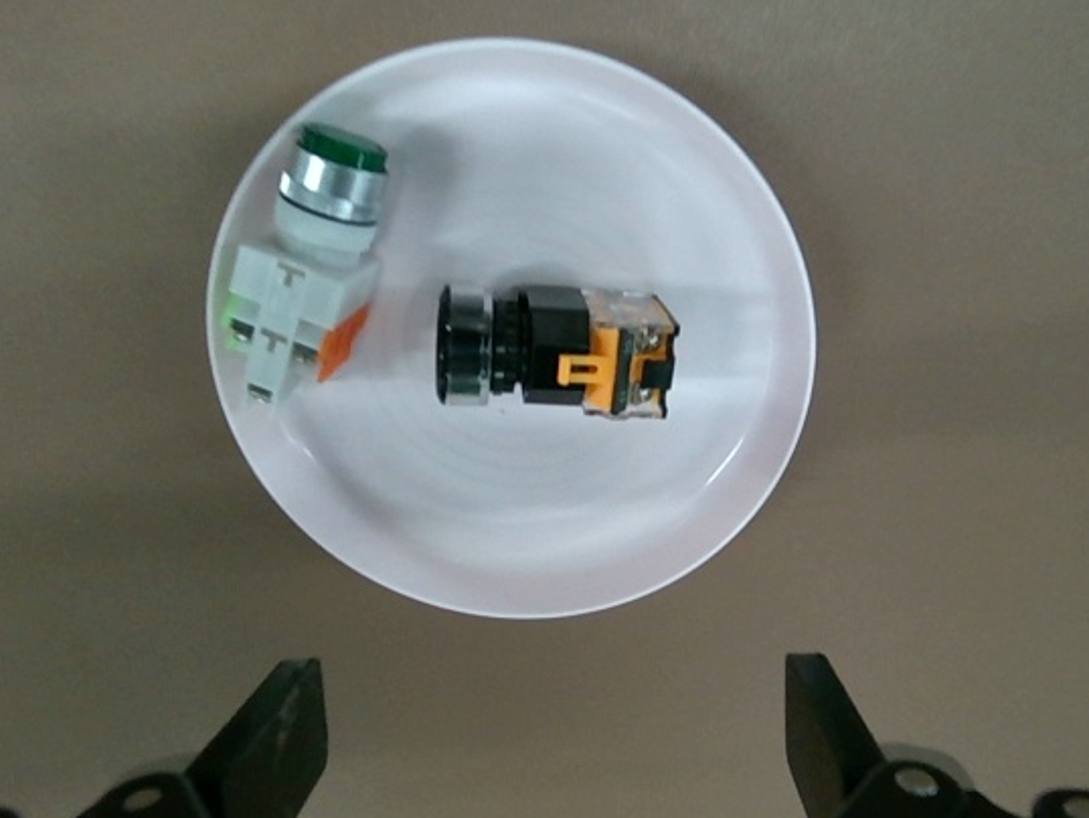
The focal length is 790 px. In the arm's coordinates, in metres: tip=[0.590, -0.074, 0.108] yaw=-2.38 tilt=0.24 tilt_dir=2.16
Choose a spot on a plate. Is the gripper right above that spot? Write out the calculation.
Plate: pixel (559, 523)
Spot straight below the gripper: (583, 450)
Error right in the picture ≈ -0.009 m
Error up in the picture ≈ -0.029 m
Picture right, in the arm's axes = (cos(yaw), sin(yaw)) = (cos(-2.38), sin(-2.38)) = (-0.724, -0.690)
Picture up, in the arm's axes = (-sin(yaw), cos(yaw)) = (0.690, -0.724)
Move = error right × picture right + error up × picture up = -0.009 × (-0.724, -0.690) + (-0.029) × (0.690, -0.724) = (-0.013, 0.027) m
Goal = tip + move = (0.590, -0.074) + (-0.013, 0.027) = (0.577, -0.047) m
Distance to move = √((-0.013)² + 0.027²) = 0.030 m
Lined up (within 0.02 m)? 0.030 ≥ 0.02, so no
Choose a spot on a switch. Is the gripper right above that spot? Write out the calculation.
Switch: pixel (555, 347)
Spot straight below the gripper: (583, 450)
Error right in the picture ≈ -0.004 m
Error up in the picture ≈ 0.049 m
Picture right, in the arm's axes = (cos(yaw), sin(yaw)) = (cos(-2.38), sin(-2.38)) = (-0.724, -0.690)
Picture up, in the arm's axes = (-sin(yaw), cos(yaw)) = (0.690, -0.724)
Move = error right × picture right + error up × picture up = -0.004 × (-0.724, -0.690) + 0.049 × (0.690, -0.724) = (0.037, -0.033) m
Goal = tip + move = (0.590, -0.074) + (0.037, -0.033) = (0.627, -0.107) m
Distance to move = √(0.037² + (-0.033)²) = 0.050 m
Lined up (within 0.02 m)? 0.050 ≥ 0.02, so no
